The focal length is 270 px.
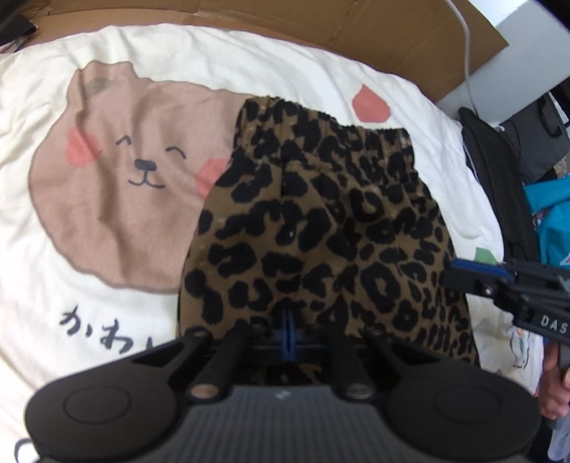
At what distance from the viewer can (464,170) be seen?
0.30m

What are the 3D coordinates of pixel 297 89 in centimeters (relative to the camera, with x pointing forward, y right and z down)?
(22.0, 1.5, -14.9)

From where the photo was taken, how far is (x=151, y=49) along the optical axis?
0.17 meters

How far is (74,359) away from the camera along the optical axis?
0.337ft

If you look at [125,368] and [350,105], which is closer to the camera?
[125,368]

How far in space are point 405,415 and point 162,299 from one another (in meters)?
0.13

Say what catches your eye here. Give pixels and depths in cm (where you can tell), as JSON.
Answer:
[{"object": "leopard-print garment", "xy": [320, 220]}, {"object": "teal garment", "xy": [555, 213]}, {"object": "cream sheet", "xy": [125, 89], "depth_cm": 15.4}]

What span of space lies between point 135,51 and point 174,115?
0.340 ft

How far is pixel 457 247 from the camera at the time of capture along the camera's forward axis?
0.24 metres

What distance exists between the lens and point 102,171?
135mm

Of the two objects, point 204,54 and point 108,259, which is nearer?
point 108,259

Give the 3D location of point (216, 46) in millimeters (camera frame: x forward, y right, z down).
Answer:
(201, -64, -197)

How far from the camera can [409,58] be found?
0.989 ft

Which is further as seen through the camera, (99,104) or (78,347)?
(99,104)

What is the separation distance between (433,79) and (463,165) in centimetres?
15.3

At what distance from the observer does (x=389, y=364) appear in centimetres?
7.0

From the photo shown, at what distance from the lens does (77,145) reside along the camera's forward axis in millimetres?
129

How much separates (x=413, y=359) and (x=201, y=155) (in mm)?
163
